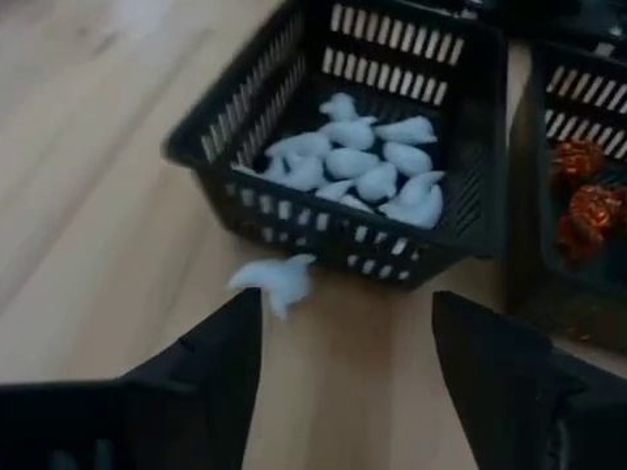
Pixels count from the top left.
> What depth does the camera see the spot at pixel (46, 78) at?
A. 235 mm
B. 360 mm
A.
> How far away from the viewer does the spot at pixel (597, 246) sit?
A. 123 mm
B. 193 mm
B.
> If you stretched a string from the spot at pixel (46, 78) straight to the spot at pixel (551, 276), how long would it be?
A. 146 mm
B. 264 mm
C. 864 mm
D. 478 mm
B.
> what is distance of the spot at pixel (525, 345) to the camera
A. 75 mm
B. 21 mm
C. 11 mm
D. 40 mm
A.
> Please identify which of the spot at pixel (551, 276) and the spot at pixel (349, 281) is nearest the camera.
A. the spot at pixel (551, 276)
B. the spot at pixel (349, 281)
A.
